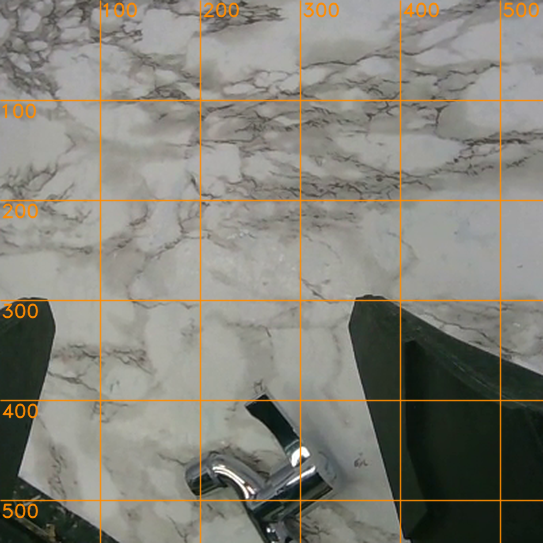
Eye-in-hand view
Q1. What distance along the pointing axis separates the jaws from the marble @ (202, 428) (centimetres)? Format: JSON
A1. {"estimate_cm": 4.5}

